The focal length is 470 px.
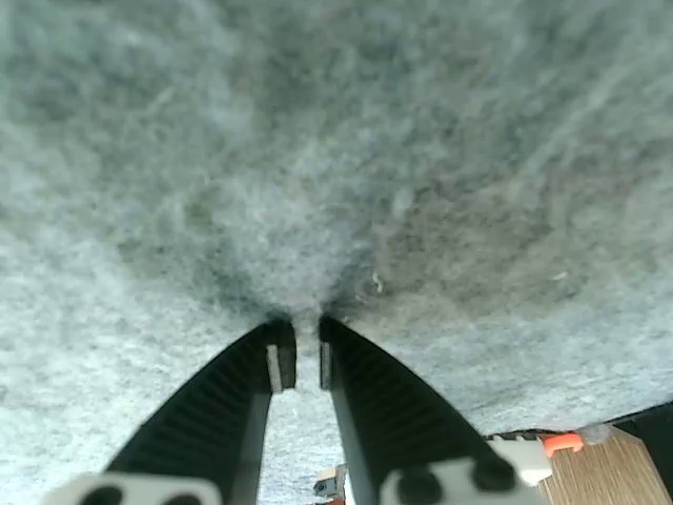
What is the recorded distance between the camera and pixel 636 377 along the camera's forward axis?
202 millimetres

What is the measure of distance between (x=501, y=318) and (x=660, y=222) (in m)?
0.039

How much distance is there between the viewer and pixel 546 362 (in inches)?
6.16

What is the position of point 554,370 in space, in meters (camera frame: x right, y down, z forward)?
(0.077, 0.041, 0.168)

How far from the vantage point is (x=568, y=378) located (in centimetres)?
18.2

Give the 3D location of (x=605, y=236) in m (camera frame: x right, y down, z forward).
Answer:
(0.052, -0.003, 0.093)

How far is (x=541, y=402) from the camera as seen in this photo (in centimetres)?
20.5

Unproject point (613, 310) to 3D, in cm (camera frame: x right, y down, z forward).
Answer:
(7.3, 1.5, 12.5)

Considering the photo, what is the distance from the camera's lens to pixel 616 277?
10.8 centimetres

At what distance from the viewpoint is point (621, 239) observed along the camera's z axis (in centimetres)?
9.4

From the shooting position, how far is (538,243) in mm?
92

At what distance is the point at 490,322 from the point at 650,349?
0.093 metres

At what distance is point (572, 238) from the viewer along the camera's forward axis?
92 mm

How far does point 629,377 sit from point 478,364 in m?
0.096

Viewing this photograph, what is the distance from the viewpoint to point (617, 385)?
20.7cm
